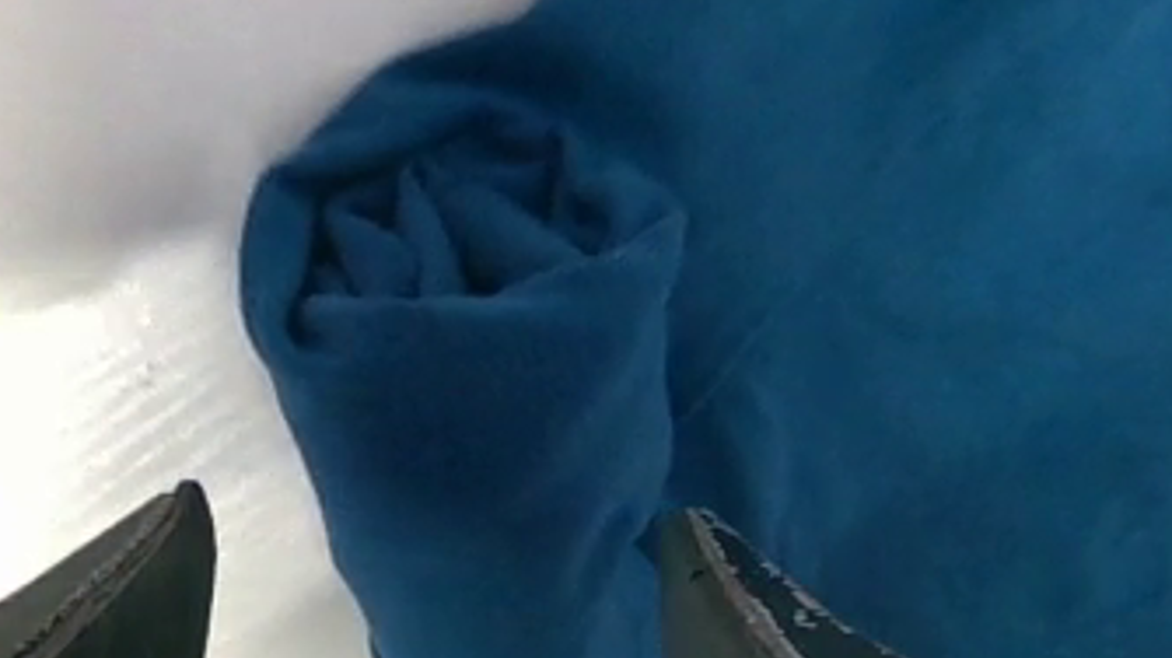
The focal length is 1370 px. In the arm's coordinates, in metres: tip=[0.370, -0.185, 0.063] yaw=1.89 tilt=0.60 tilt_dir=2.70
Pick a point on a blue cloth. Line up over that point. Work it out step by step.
Blue cloth: pixel (939, 204)
Going straight down, the gripper lands at: (368, 445)
Offset right in the picture ~ 0.106 m
Offset up in the picture ~ 0.008 m
Picture right, in the arm's axes = (cos(yaw), sin(yaw)) = (cos(1.89), sin(1.89)) = (-0.314, 0.949)
Picture up, in the arm's axes = (-sin(yaw), cos(yaw)) = (-0.949, -0.314)
Move = offset right * picture right + offset up * picture up = 0.106 * (-0.314, 0.949) + 0.008 * (-0.949, -0.314) = (-0.041, 0.098) m
Target = tip + move = (0.370, -0.185) + (-0.041, 0.098) = (0.329, -0.087) m
Distance to move = sqrt((-0.041)**2 + 0.098**2) = 0.106 m
Lined up before moving (within 0.02 m)? 0.106 >= 0.02, so no
